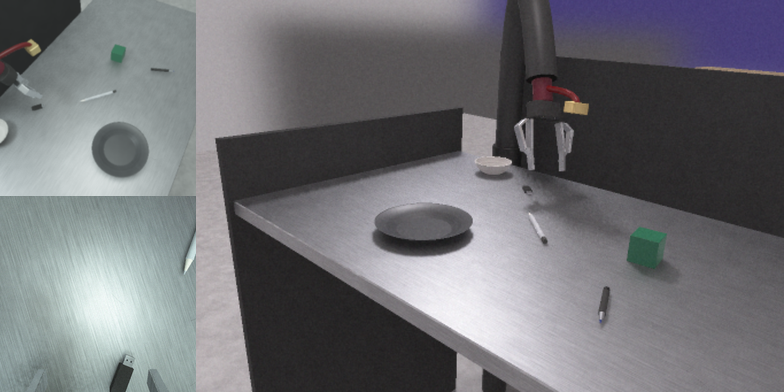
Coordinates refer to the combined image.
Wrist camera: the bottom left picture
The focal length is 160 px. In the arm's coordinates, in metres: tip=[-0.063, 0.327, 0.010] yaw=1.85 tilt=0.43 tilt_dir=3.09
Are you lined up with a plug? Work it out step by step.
Plug: pixel (122, 377)
Where the gripper would land: (91, 358)
Offset right in the picture ≈ 0.035 m
Offset up in the picture ≈ -0.020 m
Picture right, in the arm's axes = (cos(yaw), sin(yaw)) = (cos(1.85), sin(1.85)) = (-0.276, 0.961)
Picture up, in the arm's axes = (-sin(yaw), cos(yaw)) = (-0.961, -0.276)
Move = offset right × picture right + offset up × picture up = 0.035 × (-0.276, 0.961) + (-0.020) × (-0.961, -0.276) = (0.010, 0.039) m
Goal = tip + move = (-0.063, 0.327) + (0.010, 0.039) = (-0.053, 0.366) m
Distance to move = √(0.010² + 0.039²) = 0.040 m
Lined up (within 0.02 m)? 0.040 ≥ 0.02, so no
